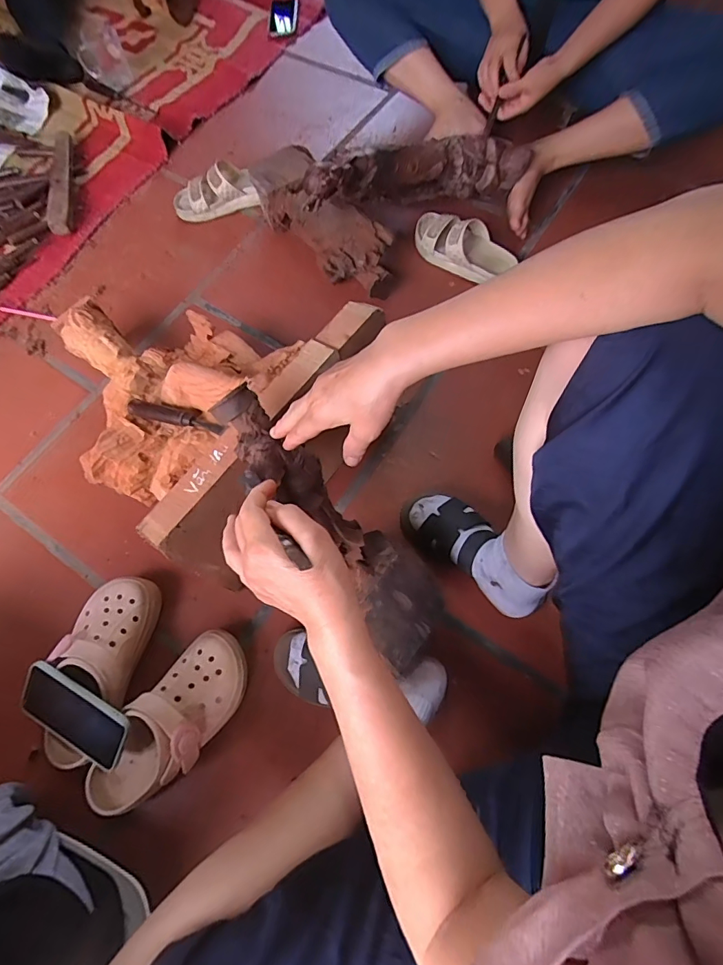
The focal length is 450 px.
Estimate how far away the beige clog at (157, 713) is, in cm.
58.4
